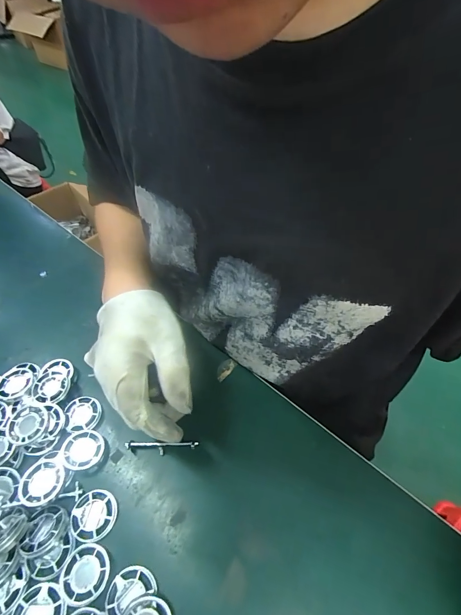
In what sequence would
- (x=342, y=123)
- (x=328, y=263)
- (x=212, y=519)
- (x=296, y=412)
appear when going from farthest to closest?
(x=296, y=412), (x=212, y=519), (x=328, y=263), (x=342, y=123)

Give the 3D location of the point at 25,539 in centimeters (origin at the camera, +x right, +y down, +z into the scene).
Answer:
(-17.2, 19.5, 25.8)

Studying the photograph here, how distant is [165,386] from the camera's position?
0.244m

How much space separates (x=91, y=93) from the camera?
10.63 inches

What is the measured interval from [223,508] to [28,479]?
18.3 cm

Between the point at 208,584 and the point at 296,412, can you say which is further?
the point at 296,412

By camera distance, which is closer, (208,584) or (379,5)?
(379,5)

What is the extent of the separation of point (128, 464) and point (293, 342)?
202 millimetres

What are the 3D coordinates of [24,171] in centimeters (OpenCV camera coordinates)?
(-62.7, -41.4, 95.1)

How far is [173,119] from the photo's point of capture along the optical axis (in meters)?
0.215

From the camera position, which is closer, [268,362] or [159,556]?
[159,556]

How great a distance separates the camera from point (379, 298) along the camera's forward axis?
0.745 ft

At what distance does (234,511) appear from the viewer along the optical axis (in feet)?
0.931

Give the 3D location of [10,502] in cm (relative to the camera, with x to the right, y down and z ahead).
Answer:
(-20.0, 17.8, 27.9)

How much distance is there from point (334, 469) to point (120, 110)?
14.69 inches

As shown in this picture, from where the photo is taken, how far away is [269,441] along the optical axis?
1.050 feet

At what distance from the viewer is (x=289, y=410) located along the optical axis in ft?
1.097

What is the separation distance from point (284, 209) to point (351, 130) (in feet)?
0.186

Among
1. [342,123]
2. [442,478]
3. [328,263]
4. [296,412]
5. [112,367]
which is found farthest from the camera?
[442,478]

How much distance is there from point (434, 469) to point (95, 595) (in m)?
1.206

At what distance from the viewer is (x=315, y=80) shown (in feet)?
0.507

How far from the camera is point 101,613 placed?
236 millimetres
